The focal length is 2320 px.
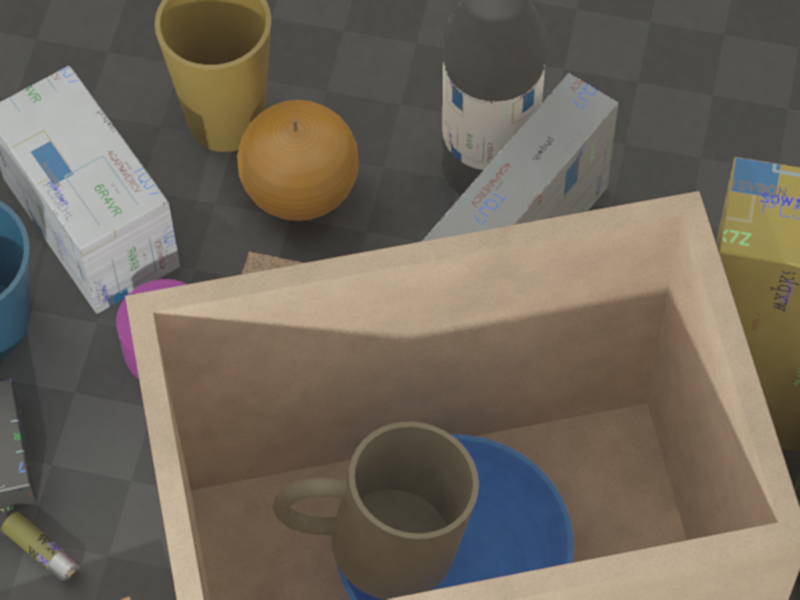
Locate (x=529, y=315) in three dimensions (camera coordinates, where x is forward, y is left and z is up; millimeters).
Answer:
(1255, -70, -8)

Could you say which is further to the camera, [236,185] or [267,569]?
[236,185]

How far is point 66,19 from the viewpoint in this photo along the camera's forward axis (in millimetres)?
1527

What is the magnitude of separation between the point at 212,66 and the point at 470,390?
0.250 meters

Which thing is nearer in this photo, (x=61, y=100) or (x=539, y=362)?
(x=539, y=362)

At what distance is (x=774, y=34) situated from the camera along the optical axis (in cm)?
151.6

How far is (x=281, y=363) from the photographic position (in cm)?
124.4

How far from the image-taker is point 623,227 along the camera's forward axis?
1192 millimetres

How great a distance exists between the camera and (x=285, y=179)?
1.397m

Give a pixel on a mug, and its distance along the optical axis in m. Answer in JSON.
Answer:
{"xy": [401, 495], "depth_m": 1.306}

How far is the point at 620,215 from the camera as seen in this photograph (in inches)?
46.97

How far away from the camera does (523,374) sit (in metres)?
1.315

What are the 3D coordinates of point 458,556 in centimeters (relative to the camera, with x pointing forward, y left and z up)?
(133.2, -3.4, -14.7)

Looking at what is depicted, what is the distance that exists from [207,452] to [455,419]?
0.146 meters

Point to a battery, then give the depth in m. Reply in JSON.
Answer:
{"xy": [40, 547], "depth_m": 1.329}

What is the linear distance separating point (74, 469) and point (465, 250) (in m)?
0.317

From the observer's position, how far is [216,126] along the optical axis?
1444 mm

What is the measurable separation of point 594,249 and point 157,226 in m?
0.302
